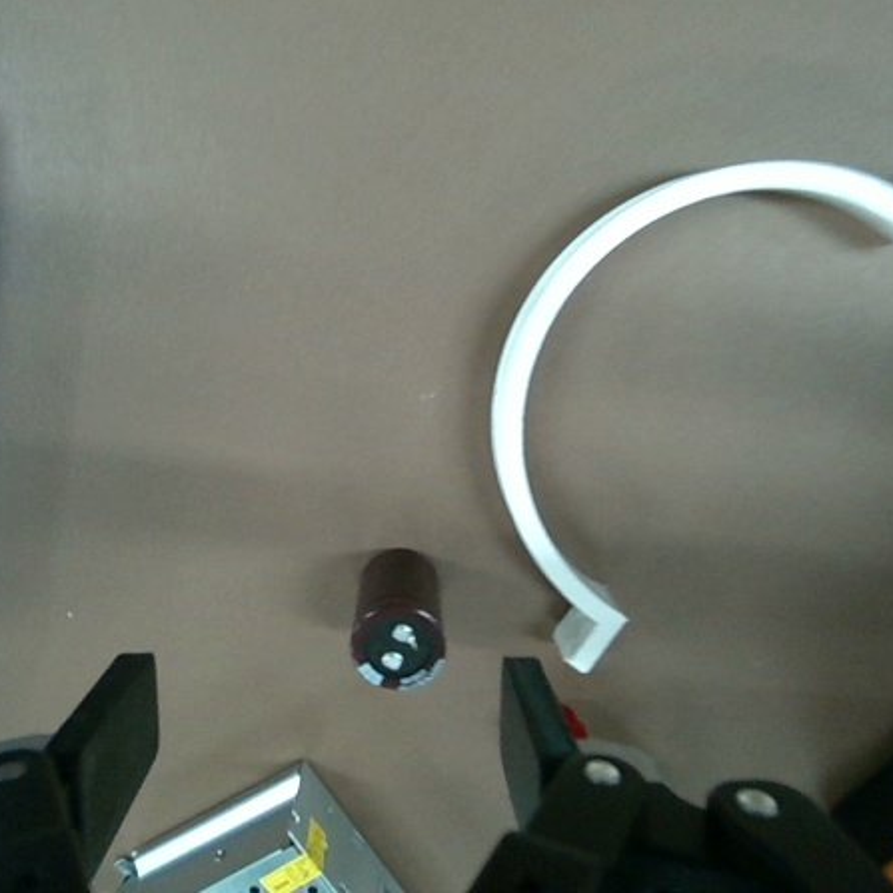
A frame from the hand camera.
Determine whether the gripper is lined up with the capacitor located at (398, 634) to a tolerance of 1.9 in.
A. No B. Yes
B
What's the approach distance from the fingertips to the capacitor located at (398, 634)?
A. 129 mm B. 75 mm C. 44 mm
B
